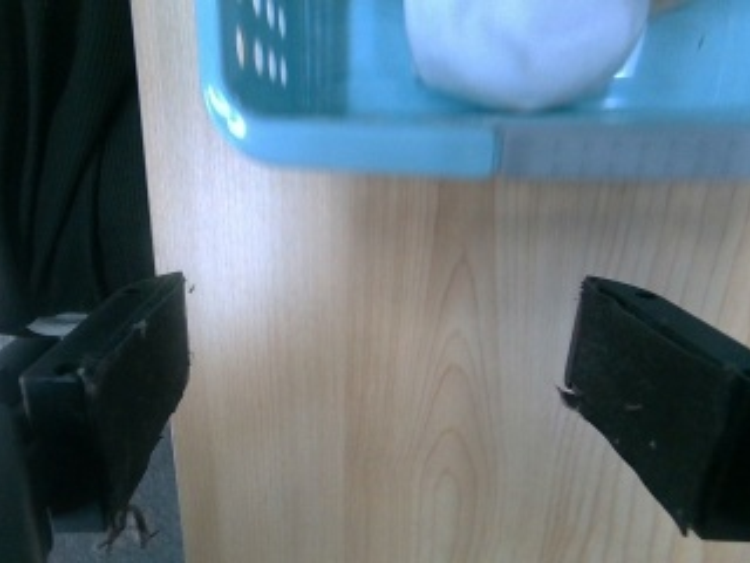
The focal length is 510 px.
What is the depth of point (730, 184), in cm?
18.6
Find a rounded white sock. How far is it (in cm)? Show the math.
Position in the image: (521, 45)
Edge pixels: (413, 55), (629, 55)
Apparent size = 629 - 413 = 216 px
Actual size: about 6.8 cm
Distance = focal length * actual size / apparent size = 510 * 6.8 / 216 = 16.1 cm
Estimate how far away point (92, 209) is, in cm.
24.7
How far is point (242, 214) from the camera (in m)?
0.20
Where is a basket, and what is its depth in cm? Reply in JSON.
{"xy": [359, 141], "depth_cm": 11.4}
